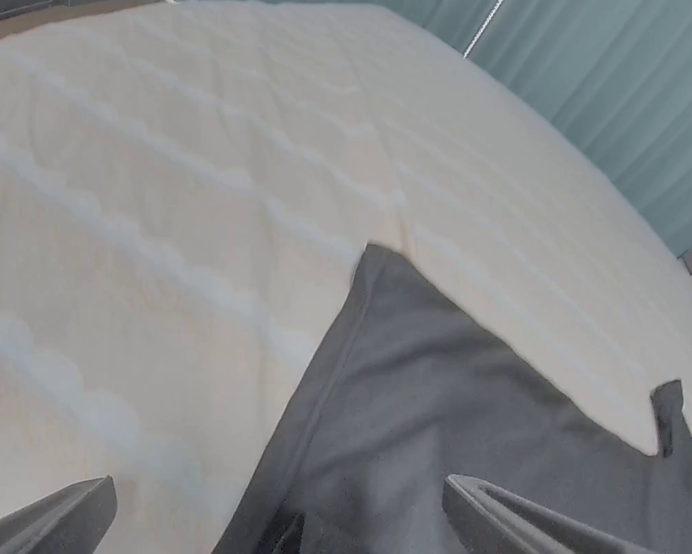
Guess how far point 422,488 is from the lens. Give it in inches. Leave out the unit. 6.0
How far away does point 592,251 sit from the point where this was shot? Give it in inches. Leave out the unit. 19.3
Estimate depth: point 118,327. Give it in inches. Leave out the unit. 5.2
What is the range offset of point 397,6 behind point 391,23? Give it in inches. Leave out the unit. 13.9
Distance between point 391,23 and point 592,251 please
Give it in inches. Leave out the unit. 31.9
